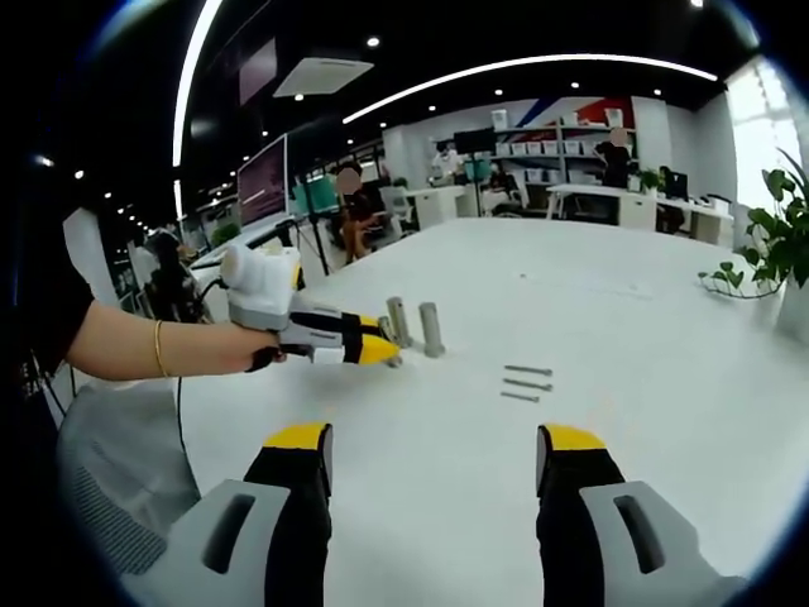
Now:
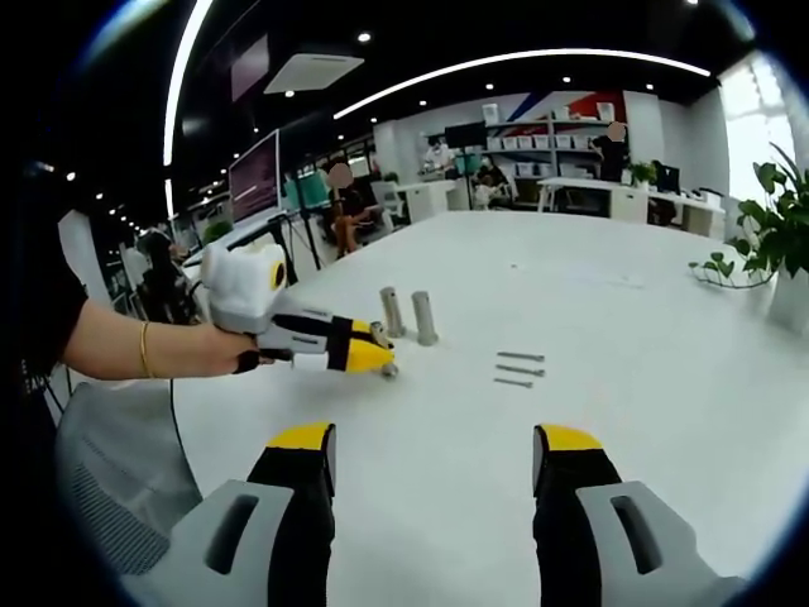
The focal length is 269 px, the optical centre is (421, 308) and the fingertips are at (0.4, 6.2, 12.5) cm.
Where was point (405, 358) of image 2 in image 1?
[411, 368]
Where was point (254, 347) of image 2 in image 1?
[275, 343]
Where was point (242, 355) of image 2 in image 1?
[257, 353]
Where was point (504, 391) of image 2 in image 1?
[511, 404]
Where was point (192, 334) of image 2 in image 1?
[209, 332]
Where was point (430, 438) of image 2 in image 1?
[434, 448]
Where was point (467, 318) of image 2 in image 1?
[474, 328]
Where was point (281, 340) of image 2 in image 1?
[301, 336]
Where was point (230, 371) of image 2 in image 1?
[244, 368]
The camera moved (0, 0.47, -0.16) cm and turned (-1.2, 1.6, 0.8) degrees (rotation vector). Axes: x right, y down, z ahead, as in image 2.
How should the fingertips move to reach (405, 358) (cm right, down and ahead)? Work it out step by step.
Match in image 1: (411, 368)
Lens distortion: small
Without the rotation = (411, 368) rotated by (1.2, -1.6, -0.8) degrees = (404, 362)
Shift in y = 362 - 358 = 4 px, too small to triangulate
Depth ~ 31.1 cm
Right of the camera = (x - centre x) * depth / focal length = (405 - 421) * 31.1 / 269 = -1.8 cm
Down from the camera = (y - centre y) * depth / focal length = (358 - 308) * 31.1 / 269 = 5.8 cm
Offset = (right, down, depth) - fingertips = (-1.8, 5.8, 31.1) - (0.4, 6.2, 12.5) = (-2.2, -0.4, 18.6) cm
If I closed now, would that point be between the fingertips? no
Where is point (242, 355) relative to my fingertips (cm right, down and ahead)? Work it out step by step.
Match in image 1: (257, 353)
Lens distortion: too large to triangulate
Depth ~ 21.2 cm
Right of the camera ~ -17.1 cm
Down from the camera ~ 4.5 cm
Offset = (right, down, depth) - fingertips = (-17.1, 4.5, 21.2) - (0.4, 6.2, 12.5) = (-17.5, -1.7, 8.7) cm
If I closed now, would that point be between the fingertips? no
